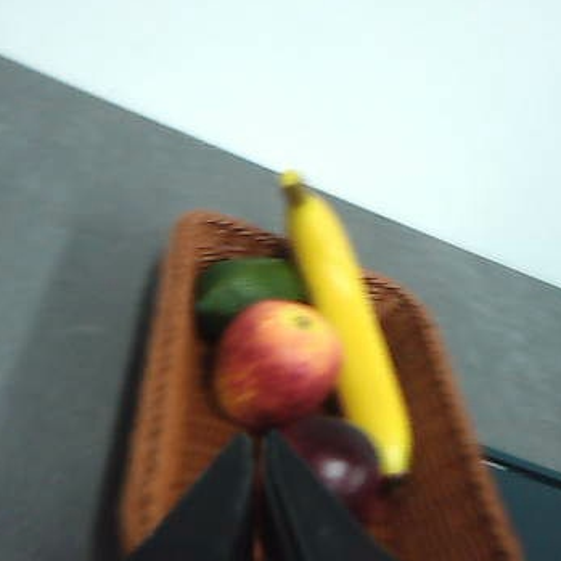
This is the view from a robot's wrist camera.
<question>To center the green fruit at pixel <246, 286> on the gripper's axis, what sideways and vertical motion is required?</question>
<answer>The gripper should go 0.8 cm left and 8.9 cm down.</answer>
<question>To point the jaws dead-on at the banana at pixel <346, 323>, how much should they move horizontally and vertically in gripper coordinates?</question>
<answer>The alignment correction needed for the banana at pixel <346, 323> in the gripper's own frame is 5.4 cm right and 11.5 cm down.</answer>
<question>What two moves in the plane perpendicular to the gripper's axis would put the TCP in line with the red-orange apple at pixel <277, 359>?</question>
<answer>Move 0.9 cm right and 10.3 cm down.</answer>
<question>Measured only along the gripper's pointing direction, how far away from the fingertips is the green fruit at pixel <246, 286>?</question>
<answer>Around 30.9 cm forward.</answer>
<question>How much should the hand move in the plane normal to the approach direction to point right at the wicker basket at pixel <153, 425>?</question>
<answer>You'd move 4.6 cm left and 9.7 cm down.</answer>
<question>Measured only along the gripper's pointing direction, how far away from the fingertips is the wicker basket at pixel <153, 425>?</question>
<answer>Around 16.6 cm forward.</answer>
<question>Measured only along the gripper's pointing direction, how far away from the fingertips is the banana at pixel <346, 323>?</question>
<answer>Around 31.2 cm forward.</answer>
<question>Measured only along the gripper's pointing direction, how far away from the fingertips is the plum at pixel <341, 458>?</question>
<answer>Around 18.4 cm forward.</answer>
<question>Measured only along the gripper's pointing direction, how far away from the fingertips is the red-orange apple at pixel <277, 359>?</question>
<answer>Around 24.0 cm forward.</answer>
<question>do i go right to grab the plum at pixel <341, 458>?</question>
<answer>yes</answer>
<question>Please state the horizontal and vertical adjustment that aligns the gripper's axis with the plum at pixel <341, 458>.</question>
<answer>To line the gripper up with the plum at pixel <341, 458> in its own frame, it should move 3.8 cm right and 12.7 cm down.</answer>
